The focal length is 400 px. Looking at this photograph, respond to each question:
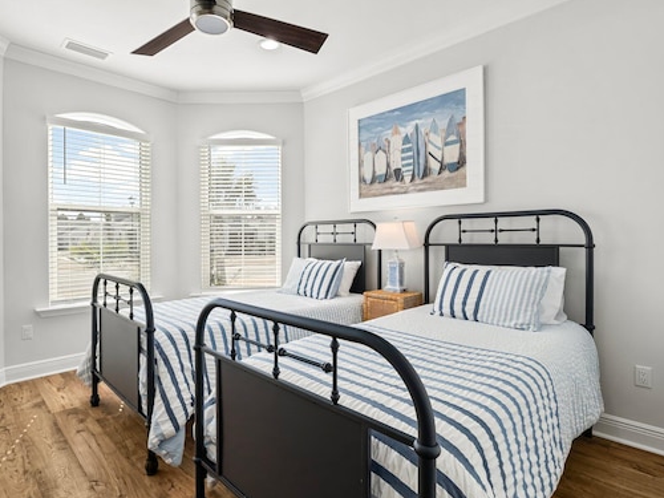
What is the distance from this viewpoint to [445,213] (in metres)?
3.30

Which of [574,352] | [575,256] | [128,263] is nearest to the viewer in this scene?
[574,352]

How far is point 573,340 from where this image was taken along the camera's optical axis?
225 centimetres

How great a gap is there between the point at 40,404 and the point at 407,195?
3.25 metres

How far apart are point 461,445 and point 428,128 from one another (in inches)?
106

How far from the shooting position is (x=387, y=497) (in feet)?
3.59

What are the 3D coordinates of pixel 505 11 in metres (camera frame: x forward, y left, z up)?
(2.92, -1.18, 1.64)

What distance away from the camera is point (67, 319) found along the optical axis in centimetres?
348

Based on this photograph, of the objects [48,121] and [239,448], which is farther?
[48,121]

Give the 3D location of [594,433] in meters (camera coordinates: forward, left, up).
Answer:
(2.63, -1.61, -1.14)

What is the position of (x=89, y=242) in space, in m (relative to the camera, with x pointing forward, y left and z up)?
(3.62, 2.30, 0.06)

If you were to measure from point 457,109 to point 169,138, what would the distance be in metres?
2.90

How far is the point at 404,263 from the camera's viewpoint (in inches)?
137

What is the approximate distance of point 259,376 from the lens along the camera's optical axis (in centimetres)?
140

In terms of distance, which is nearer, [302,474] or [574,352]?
[302,474]

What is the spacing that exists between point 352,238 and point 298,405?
283 cm

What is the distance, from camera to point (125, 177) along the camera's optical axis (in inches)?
152

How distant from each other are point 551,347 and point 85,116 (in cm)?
417

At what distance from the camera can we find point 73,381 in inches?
125

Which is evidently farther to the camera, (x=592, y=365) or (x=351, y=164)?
(x=351, y=164)

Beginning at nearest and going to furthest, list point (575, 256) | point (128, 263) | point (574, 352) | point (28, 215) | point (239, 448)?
1. point (239, 448)
2. point (574, 352)
3. point (575, 256)
4. point (28, 215)
5. point (128, 263)

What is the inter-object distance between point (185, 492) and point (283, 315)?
1178mm

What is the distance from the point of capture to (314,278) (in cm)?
353
